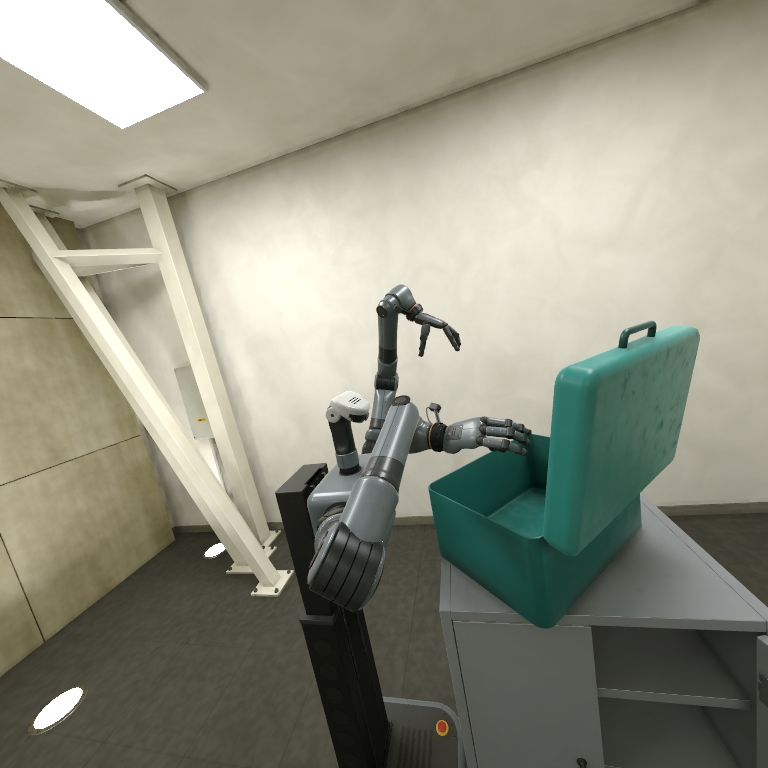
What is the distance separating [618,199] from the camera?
208.1cm

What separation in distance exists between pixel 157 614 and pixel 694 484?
4.16m

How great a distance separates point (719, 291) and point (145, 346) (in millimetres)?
4766

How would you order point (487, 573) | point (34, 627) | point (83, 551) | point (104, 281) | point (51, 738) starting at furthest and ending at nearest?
point (104, 281), point (83, 551), point (34, 627), point (51, 738), point (487, 573)

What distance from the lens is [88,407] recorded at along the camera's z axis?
277.5 centimetres

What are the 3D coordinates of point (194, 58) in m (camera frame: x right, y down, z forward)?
(-0.968, -1.664, 1.585)

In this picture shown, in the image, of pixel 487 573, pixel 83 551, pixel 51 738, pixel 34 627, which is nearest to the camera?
pixel 487 573

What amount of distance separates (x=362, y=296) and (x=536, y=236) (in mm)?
1359

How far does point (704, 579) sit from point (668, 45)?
2.95 meters

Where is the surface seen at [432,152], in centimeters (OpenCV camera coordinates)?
(35.4, -168.8, 226.1)

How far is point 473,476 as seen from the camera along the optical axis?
3.029 ft

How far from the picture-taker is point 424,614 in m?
1.95

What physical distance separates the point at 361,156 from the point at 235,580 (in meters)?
3.53

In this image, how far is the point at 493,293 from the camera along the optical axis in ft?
7.73

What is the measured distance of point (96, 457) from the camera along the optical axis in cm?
277.9

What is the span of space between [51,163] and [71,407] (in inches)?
72.19

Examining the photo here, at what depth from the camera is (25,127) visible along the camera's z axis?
1799 millimetres

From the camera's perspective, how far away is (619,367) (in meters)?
0.45

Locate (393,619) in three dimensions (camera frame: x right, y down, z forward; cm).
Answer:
(6.0, 148.3, 195.3)

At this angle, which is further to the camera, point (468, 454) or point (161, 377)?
point (161, 377)

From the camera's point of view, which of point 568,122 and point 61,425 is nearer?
point 568,122

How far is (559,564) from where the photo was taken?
60.2cm

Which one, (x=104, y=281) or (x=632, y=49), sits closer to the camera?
(x=632, y=49)
